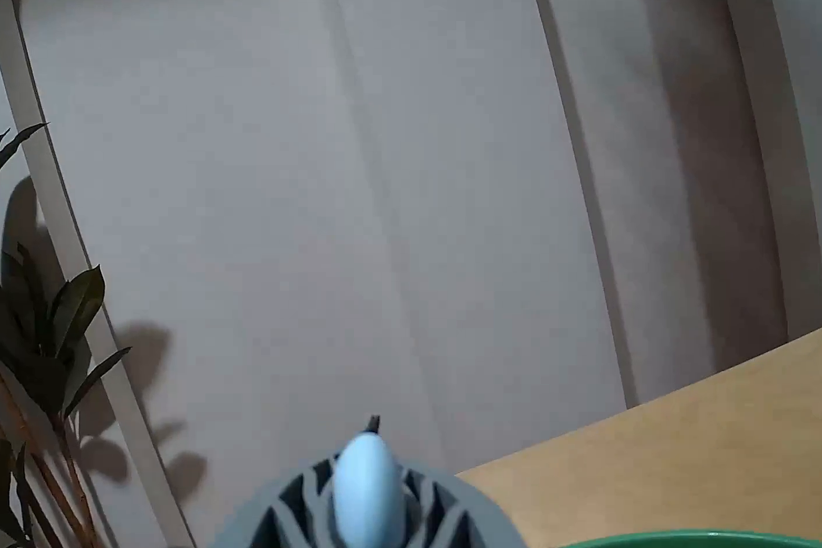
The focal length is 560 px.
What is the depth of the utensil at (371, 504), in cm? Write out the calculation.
Actual size ≈ 1.3 cm
Opposite edges: (333, 508), (404, 502)
Apparent size = √((404 - 333)² + (508 - 502)²) = 71 px
Depth = focal length · actual size / apparent size = 560 · 1.3 / 71 = 10.3 cm
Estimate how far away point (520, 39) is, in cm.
139.7
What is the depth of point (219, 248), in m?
1.51
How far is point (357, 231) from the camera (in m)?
1.56
